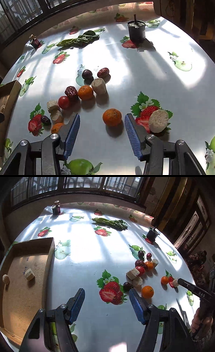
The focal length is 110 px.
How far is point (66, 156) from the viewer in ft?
0.199

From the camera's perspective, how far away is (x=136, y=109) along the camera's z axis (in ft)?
0.639

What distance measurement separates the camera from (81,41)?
382 mm

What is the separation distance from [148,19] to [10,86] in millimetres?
720

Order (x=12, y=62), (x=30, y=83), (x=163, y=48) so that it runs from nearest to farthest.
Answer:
1. (x=163, y=48)
2. (x=30, y=83)
3. (x=12, y=62)

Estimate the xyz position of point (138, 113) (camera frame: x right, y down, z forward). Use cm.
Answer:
(5.7, 4.7, 19.0)

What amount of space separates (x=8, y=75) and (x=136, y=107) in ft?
2.222

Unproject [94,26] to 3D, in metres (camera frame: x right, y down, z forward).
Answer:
(-0.065, -0.321, 0.506)

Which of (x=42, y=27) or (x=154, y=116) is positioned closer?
(x=154, y=116)

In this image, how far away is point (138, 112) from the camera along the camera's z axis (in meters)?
0.191

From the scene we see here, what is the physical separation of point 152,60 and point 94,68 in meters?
0.160

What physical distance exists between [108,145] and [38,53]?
1.903 ft

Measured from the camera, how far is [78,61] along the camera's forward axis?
331 mm

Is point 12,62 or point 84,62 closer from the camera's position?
point 84,62

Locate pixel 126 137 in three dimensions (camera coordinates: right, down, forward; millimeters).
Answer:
(33, 85, 168)

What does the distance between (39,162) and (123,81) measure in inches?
10.54

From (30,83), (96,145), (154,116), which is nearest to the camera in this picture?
(154,116)

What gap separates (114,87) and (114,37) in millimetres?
240

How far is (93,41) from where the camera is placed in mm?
397

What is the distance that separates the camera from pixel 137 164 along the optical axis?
0.444 feet

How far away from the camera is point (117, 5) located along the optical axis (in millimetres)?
452

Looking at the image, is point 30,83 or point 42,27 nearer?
point 30,83

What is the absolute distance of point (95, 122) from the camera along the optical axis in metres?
0.198
